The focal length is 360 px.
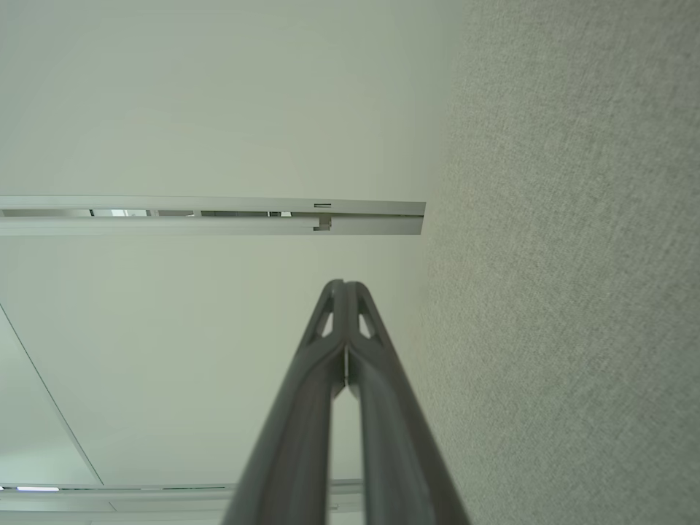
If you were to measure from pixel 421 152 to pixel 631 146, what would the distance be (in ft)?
1.915

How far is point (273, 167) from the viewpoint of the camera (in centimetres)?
70.4

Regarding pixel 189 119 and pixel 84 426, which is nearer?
pixel 189 119

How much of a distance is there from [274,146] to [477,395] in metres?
0.573

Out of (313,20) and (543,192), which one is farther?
(313,20)

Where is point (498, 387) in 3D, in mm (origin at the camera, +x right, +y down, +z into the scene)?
(98, 83, 243)

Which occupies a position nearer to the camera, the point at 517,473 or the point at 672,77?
the point at 672,77

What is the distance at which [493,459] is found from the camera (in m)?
0.251

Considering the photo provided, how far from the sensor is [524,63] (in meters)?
0.218

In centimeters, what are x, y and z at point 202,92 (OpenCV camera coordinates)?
(-26.3, -30.4, 62.6)

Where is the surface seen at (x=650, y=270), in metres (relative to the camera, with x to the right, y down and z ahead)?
(0.113, 0.003, 0.138)

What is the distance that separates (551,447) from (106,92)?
78.7 cm

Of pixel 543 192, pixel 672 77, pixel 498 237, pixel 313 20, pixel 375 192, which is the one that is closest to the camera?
pixel 672 77

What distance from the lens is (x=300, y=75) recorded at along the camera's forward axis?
62.2cm

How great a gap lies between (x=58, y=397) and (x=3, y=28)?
86.0cm

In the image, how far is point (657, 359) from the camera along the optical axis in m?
0.137

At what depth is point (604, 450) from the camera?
0.161 m

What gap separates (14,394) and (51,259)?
1.588 ft

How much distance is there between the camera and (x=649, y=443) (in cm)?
14.0

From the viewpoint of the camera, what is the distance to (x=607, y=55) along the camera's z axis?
15.7 centimetres

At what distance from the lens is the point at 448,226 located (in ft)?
1.089

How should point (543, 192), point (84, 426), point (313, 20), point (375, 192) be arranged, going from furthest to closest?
point (84, 426), point (375, 192), point (313, 20), point (543, 192)

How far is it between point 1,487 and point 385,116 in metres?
1.627
